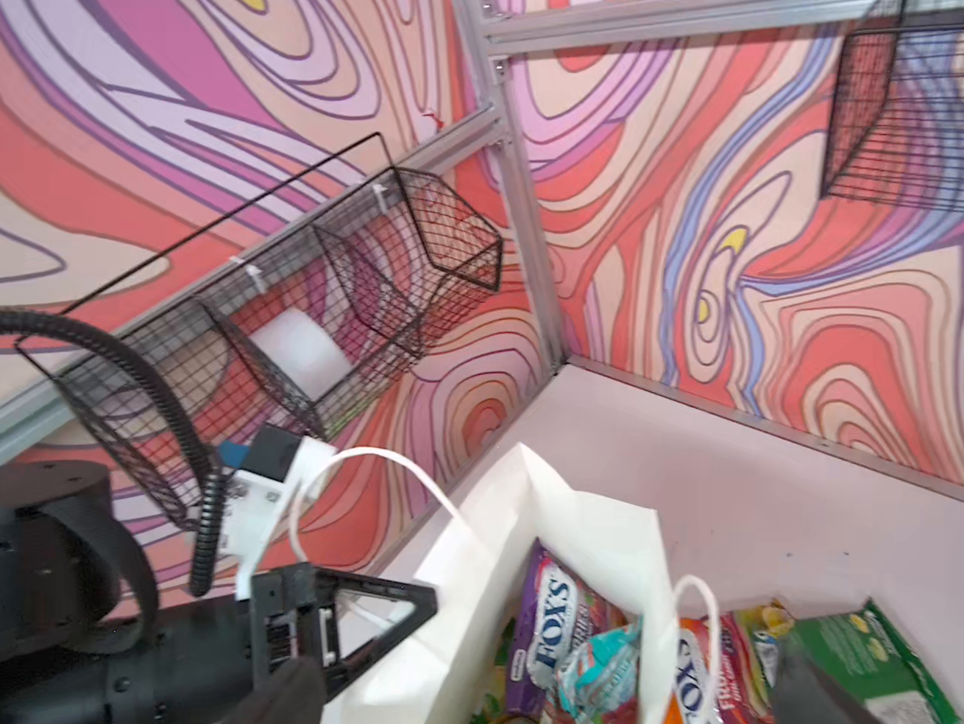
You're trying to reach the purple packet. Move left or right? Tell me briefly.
right

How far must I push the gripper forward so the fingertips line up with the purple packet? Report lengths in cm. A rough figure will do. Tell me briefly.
Around 24 cm to go.

